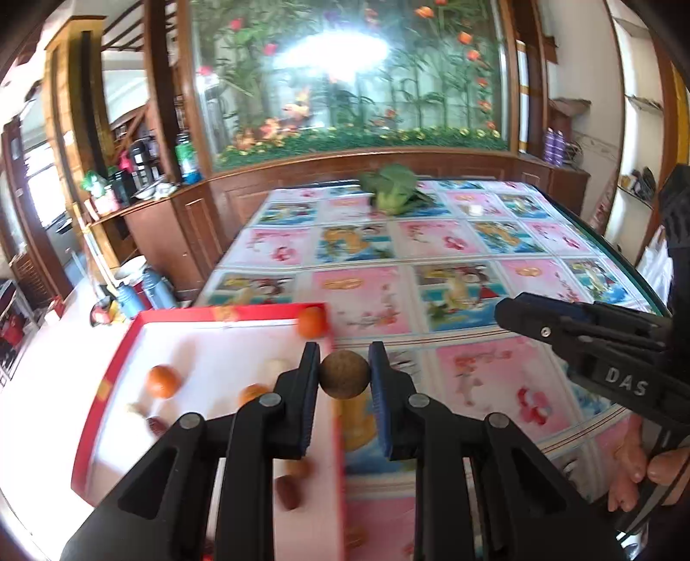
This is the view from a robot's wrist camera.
* **camera range to point (117, 272) (cm):** 140.1
* **depth at point (568, 282) (cm):** 30.6
* **deeper object, point (550, 277) vs point (182, 192):** point (182, 192)
* **point (116, 251) distance to camera (cm):** 143.8
